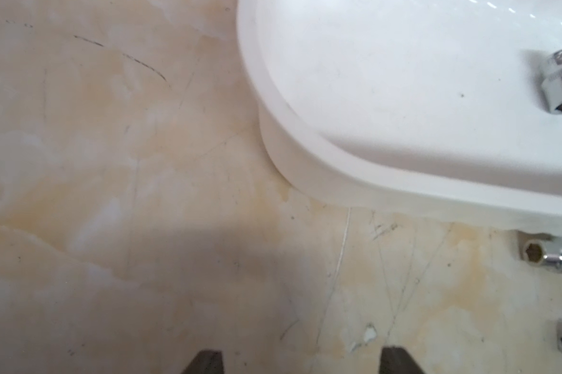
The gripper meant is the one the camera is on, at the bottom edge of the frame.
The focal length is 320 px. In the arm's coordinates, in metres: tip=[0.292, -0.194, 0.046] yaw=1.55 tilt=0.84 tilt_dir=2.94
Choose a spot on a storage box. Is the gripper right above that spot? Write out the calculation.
Storage box: pixel (431, 193)
Where the gripper would land: (281, 351)
Error right in the picture ≈ 0.031 m
Error up in the picture ≈ 0.043 m
Picture right, in the arm's axes = (cos(yaw), sin(yaw)) = (cos(1.55), sin(1.55)) = (0.021, 1.000)
Picture up, in the arm's axes = (-sin(yaw), cos(yaw)) = (-1.000, 0.021)
Move = error right · picture right + error up · picture up = 0.031 · (0.021, 1.000) + 0.043 · (-1.000, 0.021) = (-0.042, 0.032) m
Target = tip + move = (0.292, -0.194) + (-0.042, 0.032) = (0.250, -0.162) m
Distance to move = √((-0.042)² + 0.032²) = 0.053 m
Lined up (within 0.02 m)? 0.053 ≥ 0.02, so no
